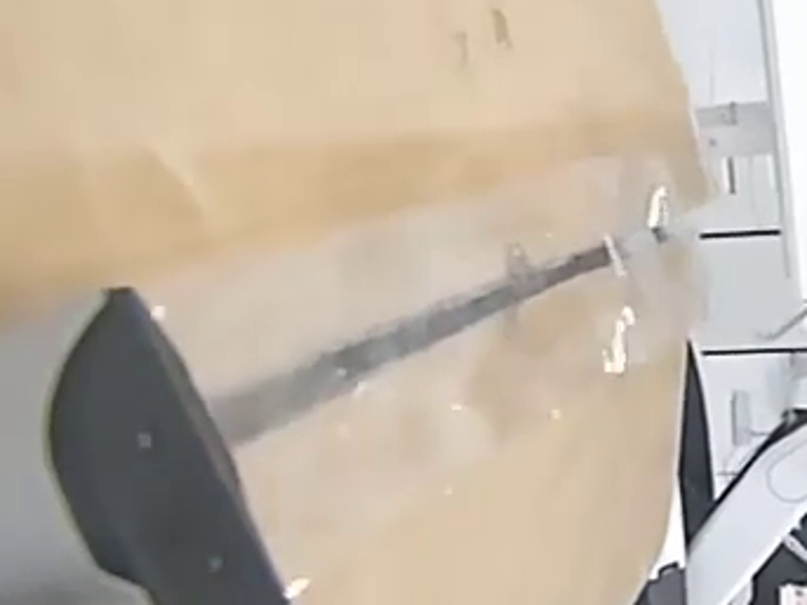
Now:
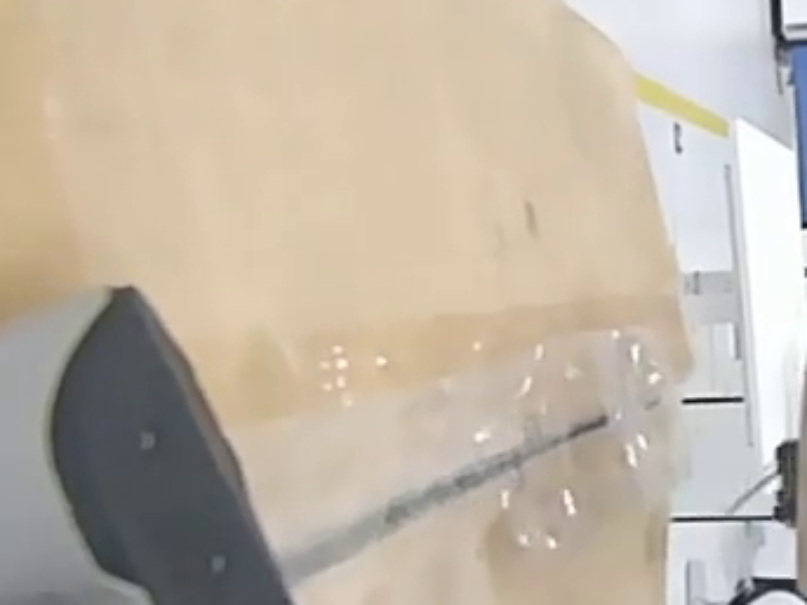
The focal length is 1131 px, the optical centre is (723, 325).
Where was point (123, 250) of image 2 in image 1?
out of view
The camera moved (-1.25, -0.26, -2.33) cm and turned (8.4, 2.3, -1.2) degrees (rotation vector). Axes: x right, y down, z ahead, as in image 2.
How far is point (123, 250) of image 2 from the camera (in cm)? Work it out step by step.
Same point in image 1: out of view, so can't triangulate
Depth by eye ≈ 12.9 cm
